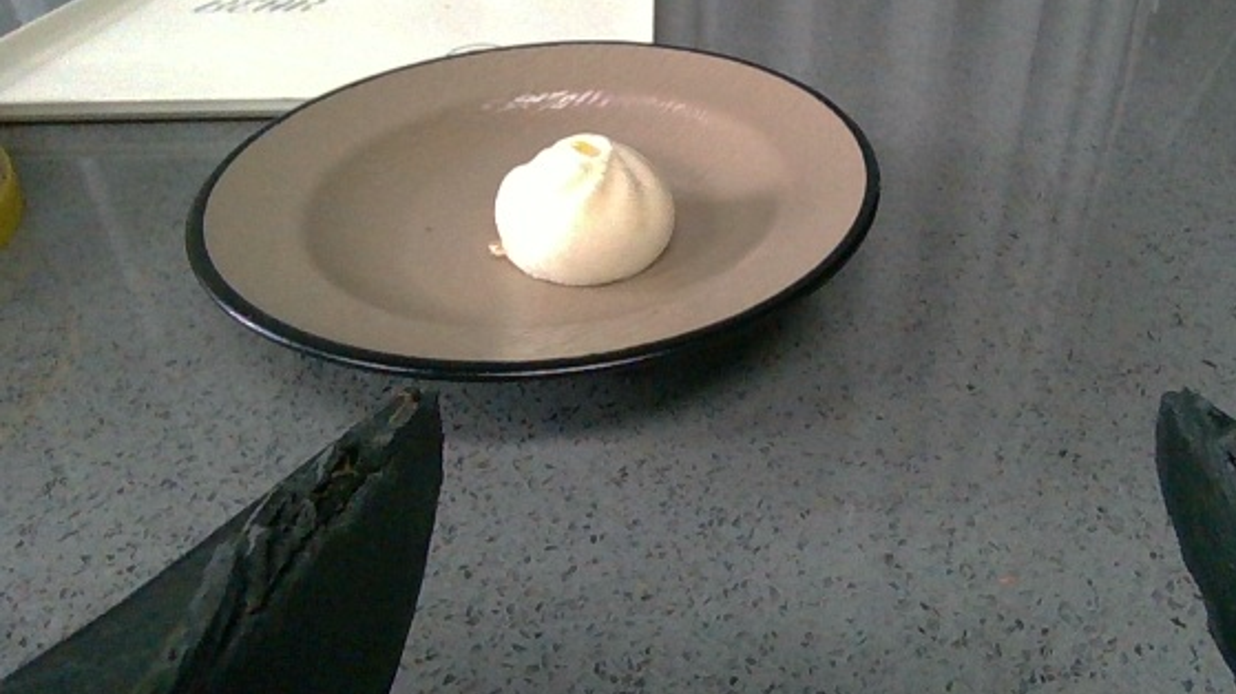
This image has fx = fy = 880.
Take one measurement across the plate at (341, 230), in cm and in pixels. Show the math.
Physical size: about 21.1 cm
Edges: (189, 245), (876, 176)
Size in pixels = sqrt((876 - 189)^2 + (245 - 176)^2) = 690 px
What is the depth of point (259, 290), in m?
0.24
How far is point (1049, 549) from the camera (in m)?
0.22
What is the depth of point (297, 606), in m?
0.07
